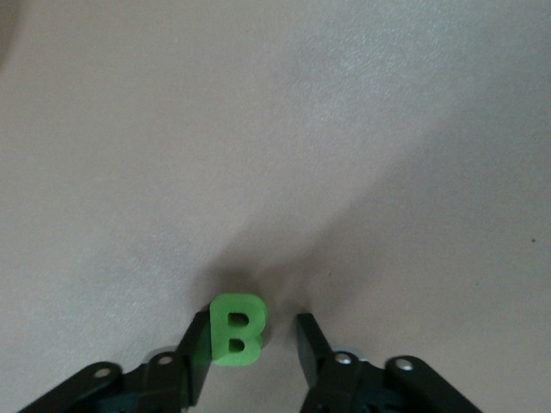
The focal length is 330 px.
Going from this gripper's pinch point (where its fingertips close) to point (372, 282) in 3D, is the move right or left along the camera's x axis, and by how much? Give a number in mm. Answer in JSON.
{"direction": "right", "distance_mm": 53}

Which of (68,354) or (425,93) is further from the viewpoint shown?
(68,354)

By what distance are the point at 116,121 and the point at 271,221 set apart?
84 mm

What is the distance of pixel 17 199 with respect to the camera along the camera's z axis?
0.516 ft

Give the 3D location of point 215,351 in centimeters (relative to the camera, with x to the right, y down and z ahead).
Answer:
(-2.7, 6.3, 14.6)

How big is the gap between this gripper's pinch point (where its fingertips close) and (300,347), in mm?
29

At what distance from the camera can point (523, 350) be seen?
14.8 centimetres

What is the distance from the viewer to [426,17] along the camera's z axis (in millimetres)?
140

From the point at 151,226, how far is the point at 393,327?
4.75 inches

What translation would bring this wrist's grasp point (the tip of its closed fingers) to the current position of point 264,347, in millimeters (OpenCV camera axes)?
(5, 5, -10)

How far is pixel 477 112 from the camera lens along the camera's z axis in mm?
141

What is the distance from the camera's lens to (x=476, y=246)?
0.146m

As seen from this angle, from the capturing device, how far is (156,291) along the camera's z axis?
15.7 cm

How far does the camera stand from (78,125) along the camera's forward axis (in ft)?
0.501

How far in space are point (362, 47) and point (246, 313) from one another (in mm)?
125

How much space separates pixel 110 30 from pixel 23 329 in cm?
14.9

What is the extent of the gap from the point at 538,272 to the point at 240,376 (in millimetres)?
142

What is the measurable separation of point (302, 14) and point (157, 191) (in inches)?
3.98

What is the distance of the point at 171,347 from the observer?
15.8cm

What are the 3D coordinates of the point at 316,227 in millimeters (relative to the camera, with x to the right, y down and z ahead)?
(17, 9, 150)

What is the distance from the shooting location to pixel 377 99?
0.144 meters

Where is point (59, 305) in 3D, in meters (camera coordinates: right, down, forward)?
(-0.106, 0.048, 0.161)

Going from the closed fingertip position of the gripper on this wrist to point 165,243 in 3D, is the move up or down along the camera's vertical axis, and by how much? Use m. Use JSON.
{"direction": "up", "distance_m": 0.043}
